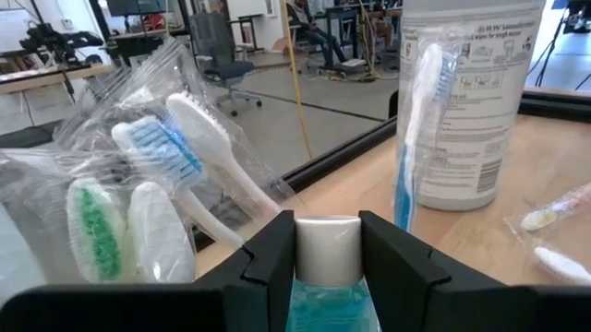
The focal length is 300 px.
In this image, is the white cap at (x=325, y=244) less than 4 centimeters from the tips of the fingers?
yep
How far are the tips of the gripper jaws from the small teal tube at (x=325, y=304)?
about 1.1 inches
